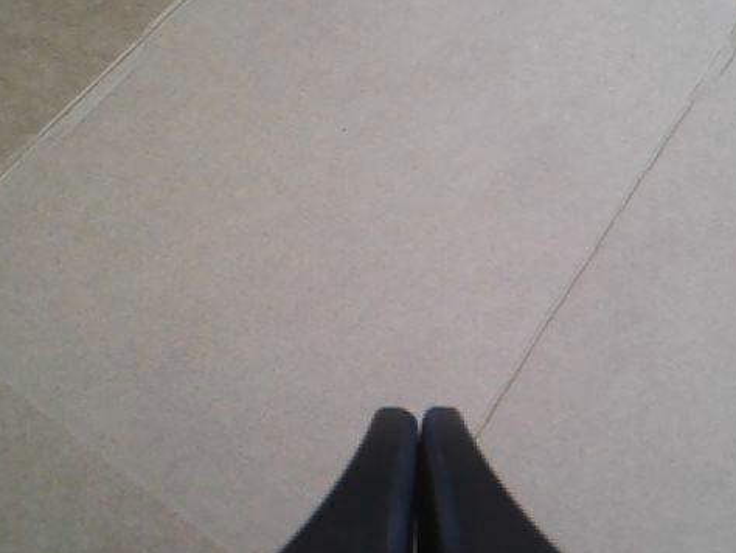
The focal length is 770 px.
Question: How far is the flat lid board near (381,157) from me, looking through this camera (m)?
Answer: 0.281 m

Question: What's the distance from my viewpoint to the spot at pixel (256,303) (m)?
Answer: 0.261 m

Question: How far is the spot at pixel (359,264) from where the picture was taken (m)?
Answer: 0.264 m

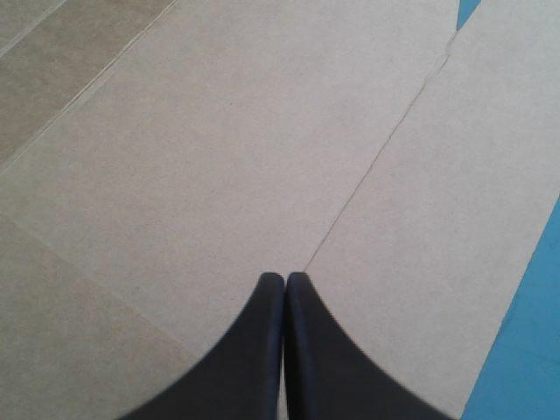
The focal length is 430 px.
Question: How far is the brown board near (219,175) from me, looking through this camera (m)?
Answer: 0.265 m

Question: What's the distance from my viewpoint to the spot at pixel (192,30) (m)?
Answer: 0.319 m

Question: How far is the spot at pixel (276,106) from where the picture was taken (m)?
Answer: 0.286 m

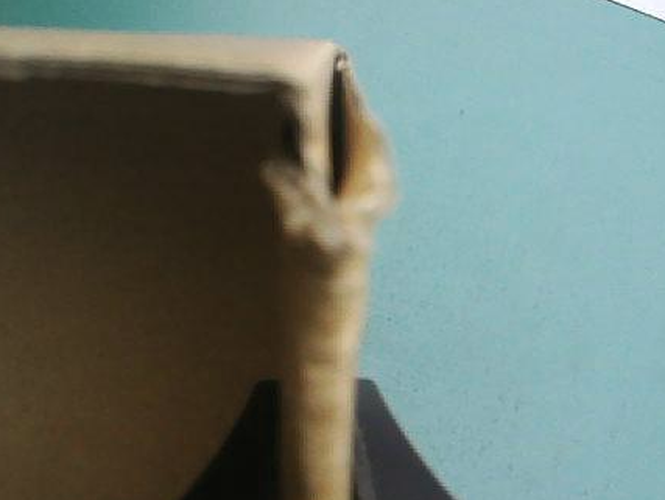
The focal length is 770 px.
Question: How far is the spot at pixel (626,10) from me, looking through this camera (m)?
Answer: 0.580 m

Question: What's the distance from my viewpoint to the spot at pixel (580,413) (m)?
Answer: 0.471 m

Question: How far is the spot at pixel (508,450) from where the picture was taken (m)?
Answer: 0.453 m

